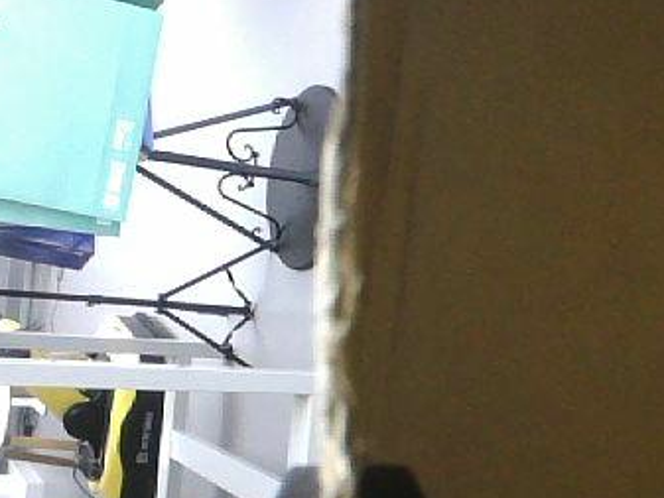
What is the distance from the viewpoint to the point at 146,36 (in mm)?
2664

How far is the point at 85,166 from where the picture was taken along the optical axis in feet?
8.900

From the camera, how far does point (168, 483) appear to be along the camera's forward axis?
3.758 m

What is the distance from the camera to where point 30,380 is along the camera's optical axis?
2178 mm

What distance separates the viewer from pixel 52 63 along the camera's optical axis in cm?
262.5

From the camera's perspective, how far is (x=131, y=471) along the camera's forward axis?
4075mm

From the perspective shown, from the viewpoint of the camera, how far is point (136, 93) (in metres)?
2.697

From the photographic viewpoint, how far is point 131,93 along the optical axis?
8.833 ft

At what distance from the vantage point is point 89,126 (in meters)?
2.687

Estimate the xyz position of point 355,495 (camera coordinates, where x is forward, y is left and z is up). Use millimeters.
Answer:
(105, -3, -27)

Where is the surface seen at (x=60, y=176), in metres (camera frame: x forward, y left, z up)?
(2.701, 0.745, 0.199)
